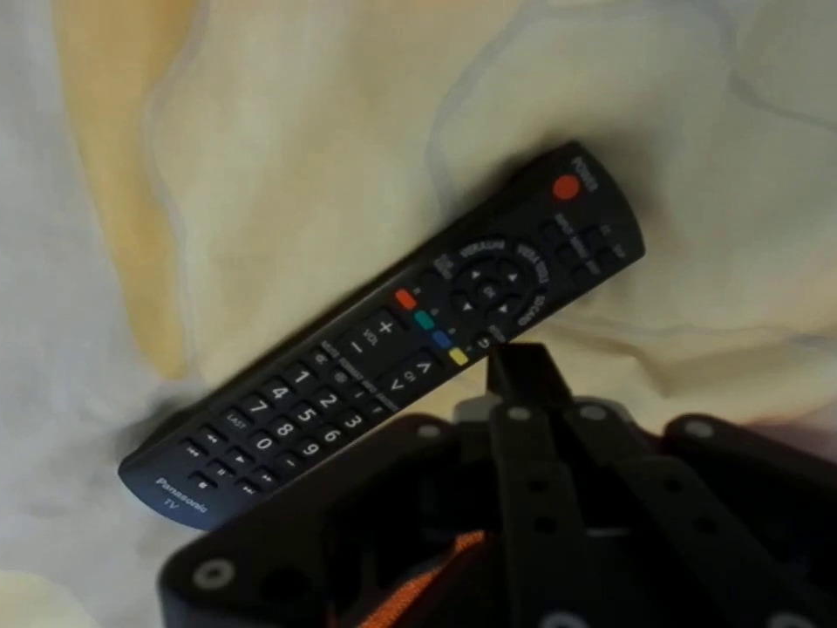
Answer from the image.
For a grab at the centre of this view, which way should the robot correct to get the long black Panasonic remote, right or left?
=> Right.
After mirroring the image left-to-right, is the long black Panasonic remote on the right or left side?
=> Left.
